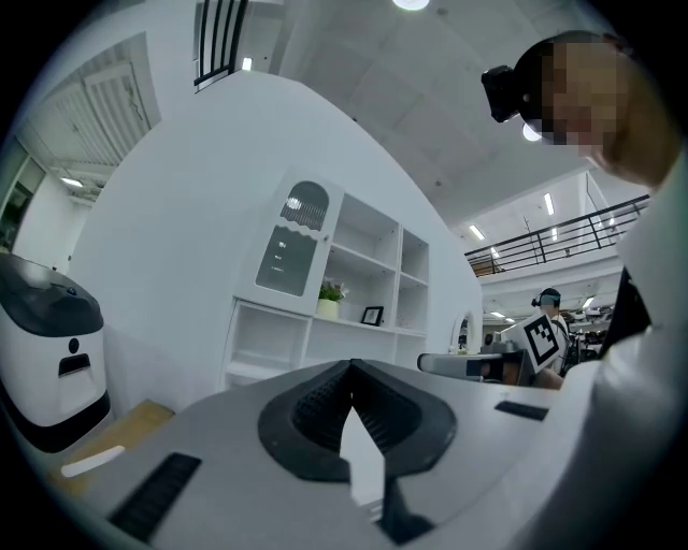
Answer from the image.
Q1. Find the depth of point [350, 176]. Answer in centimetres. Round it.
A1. 117 cm

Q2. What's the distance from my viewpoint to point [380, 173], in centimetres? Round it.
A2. 136 cm

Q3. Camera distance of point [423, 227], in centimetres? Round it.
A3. 150 cm

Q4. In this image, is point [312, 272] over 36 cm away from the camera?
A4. Yep

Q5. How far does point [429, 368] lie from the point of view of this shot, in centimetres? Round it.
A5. 17 cm

